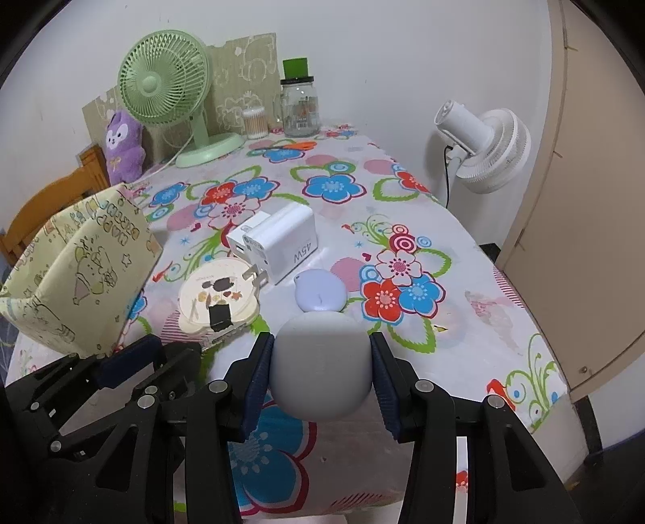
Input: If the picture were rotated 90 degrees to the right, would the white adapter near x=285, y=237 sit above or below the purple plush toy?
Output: below
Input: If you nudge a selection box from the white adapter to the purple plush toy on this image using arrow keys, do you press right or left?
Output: left
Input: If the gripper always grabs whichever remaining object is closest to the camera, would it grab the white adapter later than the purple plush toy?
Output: no
